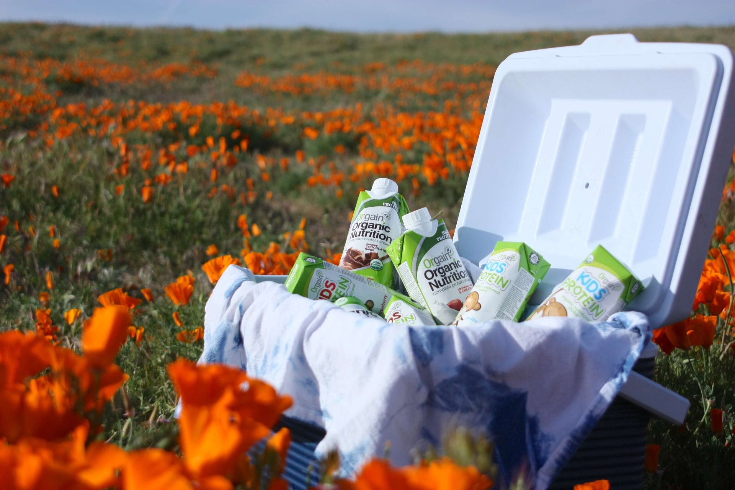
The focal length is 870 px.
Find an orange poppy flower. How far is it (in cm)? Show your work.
Position in the image: (217, 413)
Edges: (220, 473), (222, 366)
Apparent span = √((222 − 220)² + (473 − 366)²) = 107 px
True span ≈ 6.2 cm
Distance = focal length × true span / apparent span = 870 × 6.2 / 107 = 50.4 cm
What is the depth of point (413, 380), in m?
0.737
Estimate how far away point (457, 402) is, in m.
0.752
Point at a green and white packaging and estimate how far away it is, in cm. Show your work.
Position in the image: (592, 289)
Edges: (526, 319), (632, 273)
Apparent span = √((632 − 526)² + (319 − 273)²) = 116 px
True span ≈ 11.7 cm
Distance = focal length × true span / apparent span = 870 × 11.7 / 116 = 87.8 cm
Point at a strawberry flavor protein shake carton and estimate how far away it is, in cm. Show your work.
Position in the image: (430, 265)
Edges: (409, 214), (452, 321)
Apparent span = √((452 − 409)² + (321 − 214)²) = 115 px
True span ≈ 13.4 cm
Distance = focal length × true span / apparent span = 870 × 13.4 / 115 = 101.4 cm
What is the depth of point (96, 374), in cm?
55.7
